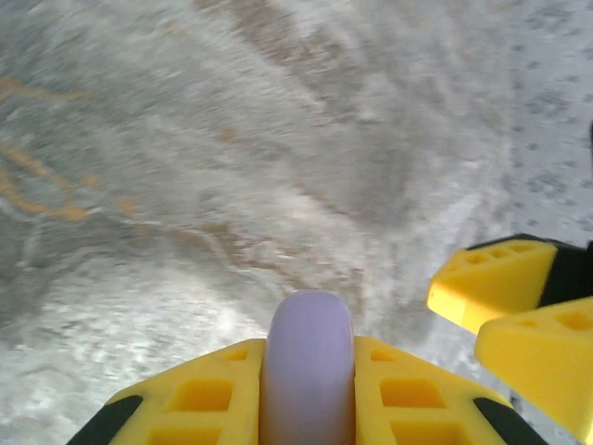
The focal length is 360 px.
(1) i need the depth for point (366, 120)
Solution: approximately 21.8 cm
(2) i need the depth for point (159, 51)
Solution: approximately 12.1 cm
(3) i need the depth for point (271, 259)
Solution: approximately 16.4 cm
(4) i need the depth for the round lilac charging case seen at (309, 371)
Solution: approximately 7.0 cm
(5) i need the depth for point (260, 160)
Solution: approximately 15.7 cm
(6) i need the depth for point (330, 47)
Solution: approximately 18.9 cm
